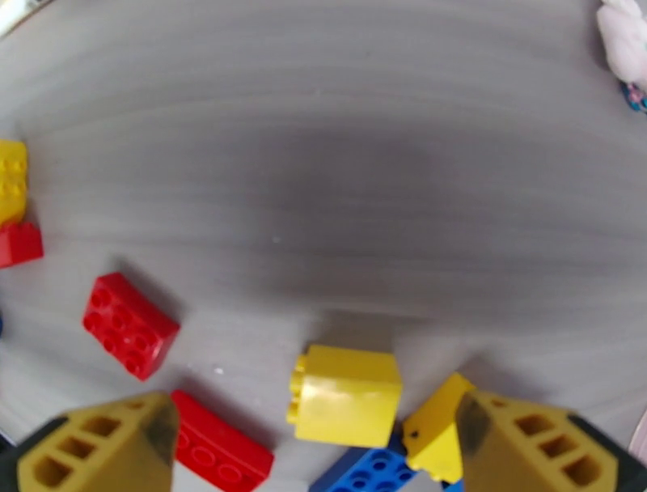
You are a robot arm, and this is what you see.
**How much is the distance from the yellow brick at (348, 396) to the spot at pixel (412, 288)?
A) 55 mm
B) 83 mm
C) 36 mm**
A)

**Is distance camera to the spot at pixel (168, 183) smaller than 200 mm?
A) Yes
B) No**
A)

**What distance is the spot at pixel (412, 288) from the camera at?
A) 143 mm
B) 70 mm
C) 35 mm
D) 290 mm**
A)

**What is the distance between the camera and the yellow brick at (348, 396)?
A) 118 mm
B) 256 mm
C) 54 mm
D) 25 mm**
A)

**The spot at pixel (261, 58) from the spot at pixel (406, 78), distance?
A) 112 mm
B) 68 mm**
B)

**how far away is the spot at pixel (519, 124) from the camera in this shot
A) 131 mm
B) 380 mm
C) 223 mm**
A)

